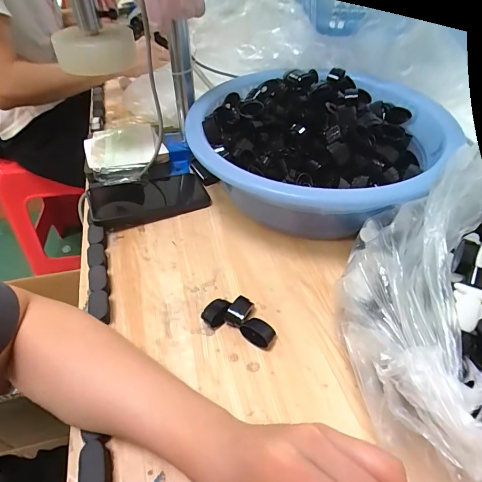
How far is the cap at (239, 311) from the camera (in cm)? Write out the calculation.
Opposite edges: (248, 299), (228, 324)
Physical size ≈ 3.4 cm
Size in pixels = √((248 - 228)² + (324 - 299)²) = 32 px
Focal length ≈ 350 px
Distance from the camera = focal length · physical size / size in pixels = 350 · 3.4 / 32 = 37.2 cm
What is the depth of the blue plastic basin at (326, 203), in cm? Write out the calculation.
Opposite edges: (185, 127), (466, 142)
Physical size ≈ 40.2 cm
Size in pixels = √((466 - 185)² + (142 - 127)²) = 281 px
Distance from the camera = focal length · physical size / size in pixels = 350 · 40.2 / 281 = 50.1 cm
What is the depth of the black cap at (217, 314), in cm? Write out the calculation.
Opposite edges: (206, 324), (228, 301)
Physical size ≈ 3.4 cm
Size in pixels = √((228 - 206)² + (324 - 301)²) = 32 px
Distance from the camera = focal length · physical size / size in pixels = 350 · 3.4 / 32 = 37.2 cm
